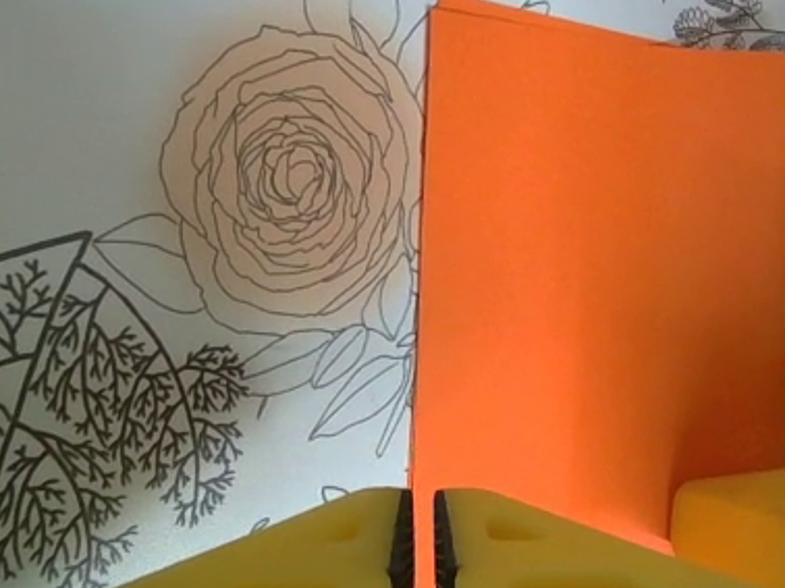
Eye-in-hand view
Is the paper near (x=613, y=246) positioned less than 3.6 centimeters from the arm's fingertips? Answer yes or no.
No

